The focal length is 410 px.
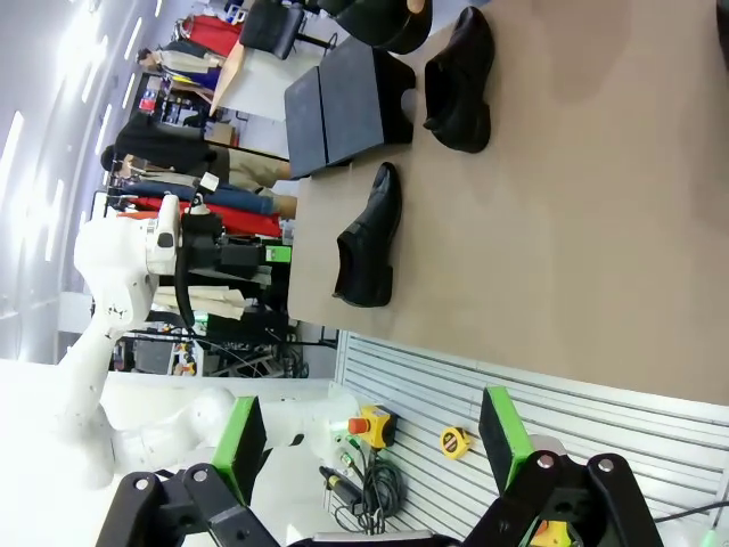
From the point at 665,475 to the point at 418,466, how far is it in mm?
535

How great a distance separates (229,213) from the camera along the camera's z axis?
1902 mm

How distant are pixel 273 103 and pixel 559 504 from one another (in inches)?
158.23

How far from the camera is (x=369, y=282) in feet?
2.37

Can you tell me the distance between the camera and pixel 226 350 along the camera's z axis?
11.548ft

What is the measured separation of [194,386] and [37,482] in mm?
1013

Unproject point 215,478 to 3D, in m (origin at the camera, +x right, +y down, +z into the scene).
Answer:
(-0.037, 0.050, 0.092)

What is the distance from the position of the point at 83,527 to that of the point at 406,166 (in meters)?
1.40

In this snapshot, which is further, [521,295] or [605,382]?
[521,295]

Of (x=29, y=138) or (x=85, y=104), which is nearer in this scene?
(x=29, y=138)

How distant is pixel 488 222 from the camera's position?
1.857 feet

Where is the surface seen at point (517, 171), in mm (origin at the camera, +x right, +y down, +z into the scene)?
(210, -150, 526)

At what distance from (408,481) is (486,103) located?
0.78 m

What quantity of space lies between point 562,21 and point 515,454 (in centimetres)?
59.1

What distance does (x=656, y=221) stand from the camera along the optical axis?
35.4 centimetres

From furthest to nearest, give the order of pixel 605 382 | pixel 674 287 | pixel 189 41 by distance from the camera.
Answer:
pixel 189 41
pixel 605 382
pixel 674 287

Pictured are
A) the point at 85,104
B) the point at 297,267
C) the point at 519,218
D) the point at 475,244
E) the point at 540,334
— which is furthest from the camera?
the point at 85,104

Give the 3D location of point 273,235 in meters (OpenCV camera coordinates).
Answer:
(-0.463, -0.238, 2.101)

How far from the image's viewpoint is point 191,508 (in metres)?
0.09

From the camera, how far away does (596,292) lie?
16.33 inches

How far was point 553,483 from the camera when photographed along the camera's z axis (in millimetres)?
88

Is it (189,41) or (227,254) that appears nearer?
(227,254)

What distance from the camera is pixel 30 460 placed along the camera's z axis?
36.52 inches
